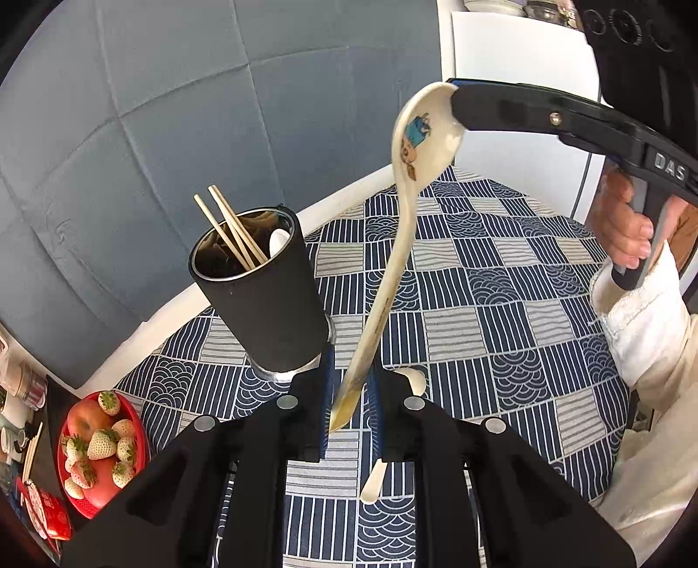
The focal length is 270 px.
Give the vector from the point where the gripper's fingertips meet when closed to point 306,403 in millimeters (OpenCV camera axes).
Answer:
(-14, 5, -47)

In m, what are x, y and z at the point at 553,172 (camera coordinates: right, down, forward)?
(0.601, -0.326, 0.564)

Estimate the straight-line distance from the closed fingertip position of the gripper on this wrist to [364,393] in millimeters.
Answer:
163

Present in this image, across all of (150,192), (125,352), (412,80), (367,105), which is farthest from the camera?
(412,80)

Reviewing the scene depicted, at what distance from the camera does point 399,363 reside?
290 millimetres

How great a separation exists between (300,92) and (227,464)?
0.490 metres

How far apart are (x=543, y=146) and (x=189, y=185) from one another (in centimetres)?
86.1

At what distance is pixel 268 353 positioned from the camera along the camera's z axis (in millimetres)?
257

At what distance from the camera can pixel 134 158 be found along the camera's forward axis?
245 mm

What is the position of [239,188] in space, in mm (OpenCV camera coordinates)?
(-176, -156, 393)

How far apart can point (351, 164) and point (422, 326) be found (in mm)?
392

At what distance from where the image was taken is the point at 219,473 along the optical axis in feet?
0.178

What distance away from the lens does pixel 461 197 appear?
0.514 metres

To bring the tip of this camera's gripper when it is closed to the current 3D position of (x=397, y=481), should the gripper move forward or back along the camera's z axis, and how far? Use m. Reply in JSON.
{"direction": "forward", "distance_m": 0.071}

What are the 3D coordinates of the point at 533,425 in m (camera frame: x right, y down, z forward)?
(0.200, 0.152, 0.209)

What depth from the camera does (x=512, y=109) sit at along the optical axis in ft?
0.215

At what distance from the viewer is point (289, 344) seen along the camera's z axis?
25.5 cm

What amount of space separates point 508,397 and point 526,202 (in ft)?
1.497

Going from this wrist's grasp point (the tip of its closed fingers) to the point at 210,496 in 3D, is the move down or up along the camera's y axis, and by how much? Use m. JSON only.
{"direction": "down", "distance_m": 0.019}

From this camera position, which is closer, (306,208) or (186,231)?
(186,231)

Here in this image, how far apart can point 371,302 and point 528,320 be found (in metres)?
0.218

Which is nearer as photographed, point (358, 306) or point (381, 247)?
point (358, 306)

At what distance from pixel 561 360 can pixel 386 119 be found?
58.5cm

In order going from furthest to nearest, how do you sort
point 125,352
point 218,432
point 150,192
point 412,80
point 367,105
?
point 412,80 → point 367,105 → point 125,352 → point 150,192 → point 218,432

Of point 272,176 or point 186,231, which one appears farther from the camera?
point 272,176

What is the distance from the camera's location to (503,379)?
0.254 m

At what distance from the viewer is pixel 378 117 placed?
20.22 inches
